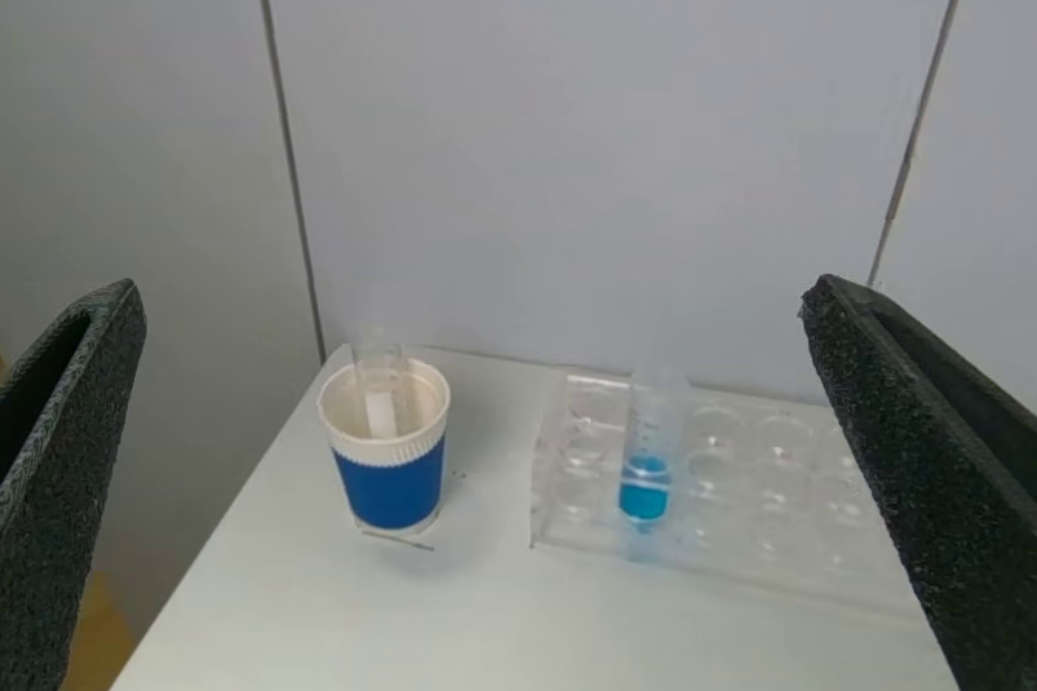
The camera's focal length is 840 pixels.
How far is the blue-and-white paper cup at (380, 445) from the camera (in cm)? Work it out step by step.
Actual size ~ 6.8 cm
Opposite edges: (331, 445), (443, 445)
Size in pixels = 443 - 331 = 112 px
Depth = focal length * actual size / size in pixels = 840 * 6.8 / 112 = 51.0 cm
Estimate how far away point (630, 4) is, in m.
0.491
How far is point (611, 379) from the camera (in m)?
0.652
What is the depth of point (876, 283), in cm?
54.3
